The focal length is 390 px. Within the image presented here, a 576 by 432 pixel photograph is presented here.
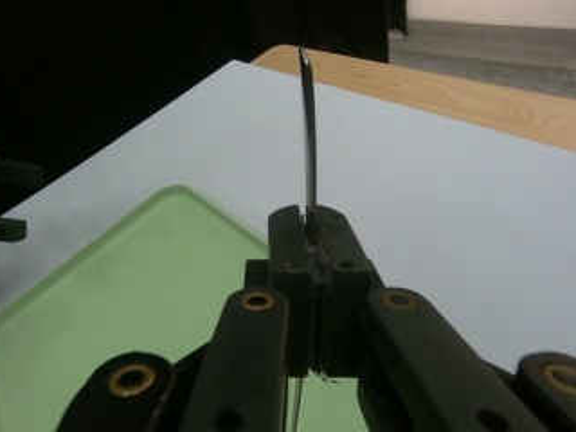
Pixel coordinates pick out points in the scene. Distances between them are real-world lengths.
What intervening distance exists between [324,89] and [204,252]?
28.1 centimetres

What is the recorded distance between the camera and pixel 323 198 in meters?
0.388

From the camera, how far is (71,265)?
1.354ft

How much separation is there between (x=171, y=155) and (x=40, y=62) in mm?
720

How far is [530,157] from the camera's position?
0.352 meters

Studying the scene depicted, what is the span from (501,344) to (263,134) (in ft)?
1.122

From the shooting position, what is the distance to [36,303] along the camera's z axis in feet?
1.303

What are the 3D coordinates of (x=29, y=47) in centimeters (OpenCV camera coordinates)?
(-63.9, -41.7, 93.3)

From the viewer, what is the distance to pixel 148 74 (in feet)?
3.848

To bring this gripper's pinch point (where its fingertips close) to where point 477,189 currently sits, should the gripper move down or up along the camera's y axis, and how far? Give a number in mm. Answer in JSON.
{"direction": "up", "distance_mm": 29}

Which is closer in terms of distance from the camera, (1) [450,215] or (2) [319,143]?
(1) [450,215]

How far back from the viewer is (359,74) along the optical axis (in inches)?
22.04

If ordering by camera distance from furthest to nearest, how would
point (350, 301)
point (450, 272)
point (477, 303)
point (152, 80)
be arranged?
point (152, 80) → point (450, 272) → point (477, 303) → point (350, 301)

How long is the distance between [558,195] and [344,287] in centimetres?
31.6

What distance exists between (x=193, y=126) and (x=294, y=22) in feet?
3.660

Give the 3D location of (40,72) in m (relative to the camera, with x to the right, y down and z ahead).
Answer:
(-0.635, -0.368, 0.970)

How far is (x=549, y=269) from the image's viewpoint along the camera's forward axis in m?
0.282

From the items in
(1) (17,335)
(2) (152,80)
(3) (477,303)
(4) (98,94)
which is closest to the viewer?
(3) (477,303)

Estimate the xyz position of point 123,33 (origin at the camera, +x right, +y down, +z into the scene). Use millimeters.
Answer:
(-463, -513, 1072)

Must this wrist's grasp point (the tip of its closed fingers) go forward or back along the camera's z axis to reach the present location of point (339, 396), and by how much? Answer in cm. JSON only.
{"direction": "forward", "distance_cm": 14.7}

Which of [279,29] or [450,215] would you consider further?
[279,29]

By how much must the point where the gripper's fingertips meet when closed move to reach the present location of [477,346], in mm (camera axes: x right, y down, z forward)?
(120, 79, 149)

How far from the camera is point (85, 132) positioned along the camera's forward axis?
1106 millimetres

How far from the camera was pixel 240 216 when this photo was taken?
1.322ft

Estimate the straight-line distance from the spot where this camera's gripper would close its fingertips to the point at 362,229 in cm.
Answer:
24.4

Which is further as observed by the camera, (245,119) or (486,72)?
(486,72)

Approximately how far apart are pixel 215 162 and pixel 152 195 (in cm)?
8.6
